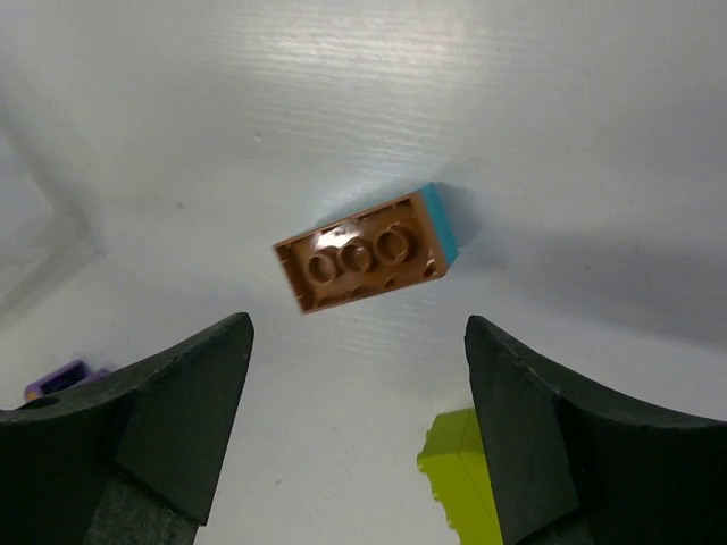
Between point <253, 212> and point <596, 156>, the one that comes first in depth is point <596, 156>.
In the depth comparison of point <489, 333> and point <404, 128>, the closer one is point <489, 333>.
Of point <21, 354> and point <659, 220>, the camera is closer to point <659, 220>.
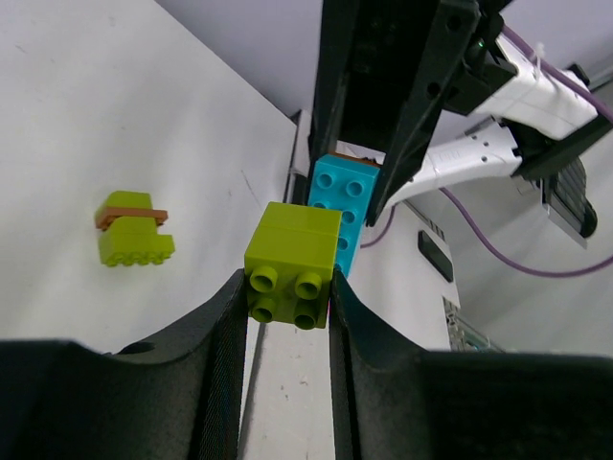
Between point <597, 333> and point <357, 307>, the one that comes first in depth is point <357, 307>.
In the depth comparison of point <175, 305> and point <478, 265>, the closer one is point <175, 305>.
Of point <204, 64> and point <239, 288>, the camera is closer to point <239, 288>.
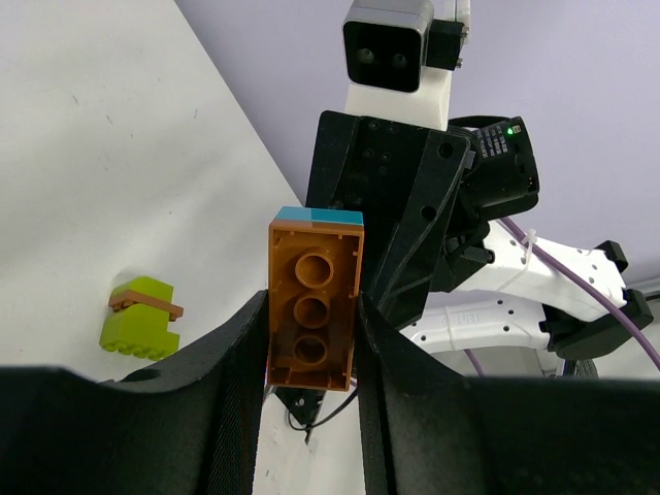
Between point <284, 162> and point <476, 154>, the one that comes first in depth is point <476, 154>.
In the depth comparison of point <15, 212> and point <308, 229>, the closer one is point <308, 229>.
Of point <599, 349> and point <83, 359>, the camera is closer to point <83, 359>.
